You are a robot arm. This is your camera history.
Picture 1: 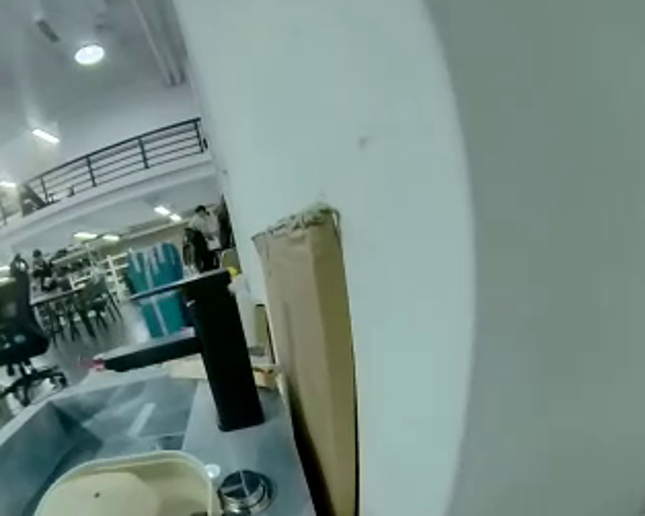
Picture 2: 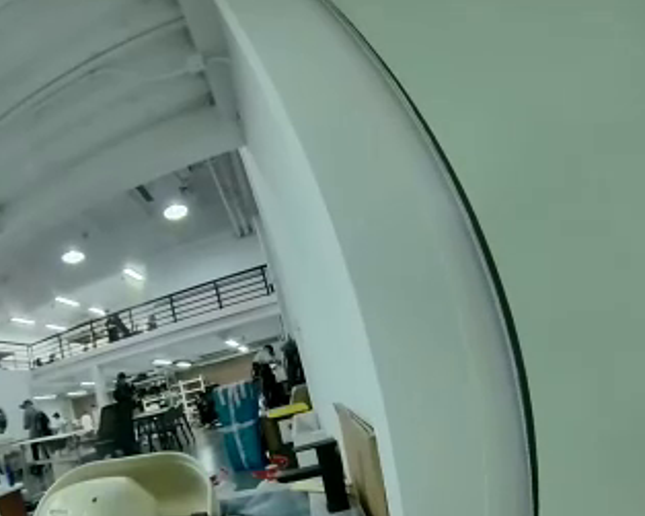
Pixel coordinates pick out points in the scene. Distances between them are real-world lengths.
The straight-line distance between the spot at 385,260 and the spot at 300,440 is 55.6 inches.
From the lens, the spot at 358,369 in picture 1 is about 6.6 inches away.
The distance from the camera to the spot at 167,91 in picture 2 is 69.9 inches.
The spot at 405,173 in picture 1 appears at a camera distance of 3.8 inches.
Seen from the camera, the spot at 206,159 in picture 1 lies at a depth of 231.5 inches.
